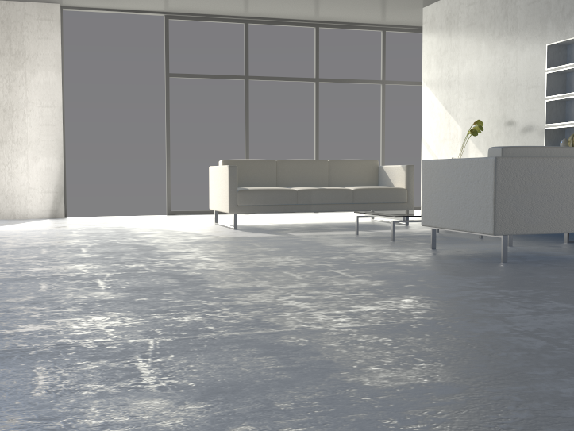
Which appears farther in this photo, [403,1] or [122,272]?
[403,1]

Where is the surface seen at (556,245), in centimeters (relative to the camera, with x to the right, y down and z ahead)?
(187, 21, 502)

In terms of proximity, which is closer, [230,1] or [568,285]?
[568,285]

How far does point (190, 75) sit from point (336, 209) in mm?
3124

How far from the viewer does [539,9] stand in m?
6.67

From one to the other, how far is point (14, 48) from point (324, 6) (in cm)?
365

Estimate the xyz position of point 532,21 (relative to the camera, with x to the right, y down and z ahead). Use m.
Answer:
(2.29, -1.82, 6.76)

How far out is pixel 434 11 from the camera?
837 centimetres

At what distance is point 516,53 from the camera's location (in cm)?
699

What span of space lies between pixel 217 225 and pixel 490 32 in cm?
342

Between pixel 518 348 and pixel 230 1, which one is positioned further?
pixel 230 1

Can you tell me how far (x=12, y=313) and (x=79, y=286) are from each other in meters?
0.61

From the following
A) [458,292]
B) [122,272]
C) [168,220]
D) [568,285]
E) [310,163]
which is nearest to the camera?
[458,292]

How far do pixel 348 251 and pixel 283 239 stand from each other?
95cm

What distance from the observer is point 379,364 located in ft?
6.13

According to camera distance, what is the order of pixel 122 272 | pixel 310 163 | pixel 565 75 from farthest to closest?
pixel 310 163
pixel 565 75
pixel 122 272

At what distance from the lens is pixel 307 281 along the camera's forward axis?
3.31m

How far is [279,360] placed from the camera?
189 cm

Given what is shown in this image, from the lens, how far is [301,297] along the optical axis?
113 inches

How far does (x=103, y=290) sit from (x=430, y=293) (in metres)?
1.40

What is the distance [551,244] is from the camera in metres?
5.08

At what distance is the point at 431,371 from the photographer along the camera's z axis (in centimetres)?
181

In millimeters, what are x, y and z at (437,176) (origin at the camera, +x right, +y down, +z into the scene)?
(954, -247, 4546)
